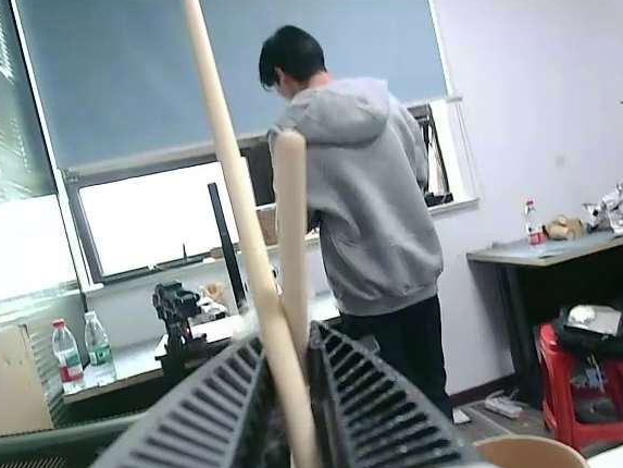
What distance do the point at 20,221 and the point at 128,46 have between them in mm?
1016

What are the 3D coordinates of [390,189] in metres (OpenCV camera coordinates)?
(0.205, -0.114, 1.266)

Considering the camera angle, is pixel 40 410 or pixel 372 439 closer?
pixel 372 439

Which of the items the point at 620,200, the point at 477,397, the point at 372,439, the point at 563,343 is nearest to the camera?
the point at 372,439

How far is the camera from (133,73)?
2.232 metres

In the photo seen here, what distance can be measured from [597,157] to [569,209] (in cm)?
34.8

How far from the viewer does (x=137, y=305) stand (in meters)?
2.241

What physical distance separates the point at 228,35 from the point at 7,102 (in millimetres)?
1012

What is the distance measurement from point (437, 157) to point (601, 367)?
1.269 metres

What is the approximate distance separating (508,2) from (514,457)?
9.502 ft

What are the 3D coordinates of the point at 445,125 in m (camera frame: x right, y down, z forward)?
(0.694, -0.561, 2.543)

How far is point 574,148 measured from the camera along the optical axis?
8.733 ft

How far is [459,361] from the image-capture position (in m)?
2.427

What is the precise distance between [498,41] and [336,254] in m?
1.936

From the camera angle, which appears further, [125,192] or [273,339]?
[125,192]

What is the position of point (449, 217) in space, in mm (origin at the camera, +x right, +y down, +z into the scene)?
(703, -86, 2488)

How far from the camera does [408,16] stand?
2518mm

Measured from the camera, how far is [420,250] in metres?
1.304

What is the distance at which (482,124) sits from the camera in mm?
2564

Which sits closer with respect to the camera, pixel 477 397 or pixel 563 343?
pixel 563 343

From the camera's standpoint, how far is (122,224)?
89.17 inches

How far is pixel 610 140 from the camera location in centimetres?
269.5

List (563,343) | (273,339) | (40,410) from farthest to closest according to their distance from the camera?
(563,343), (40,410), (273,339)
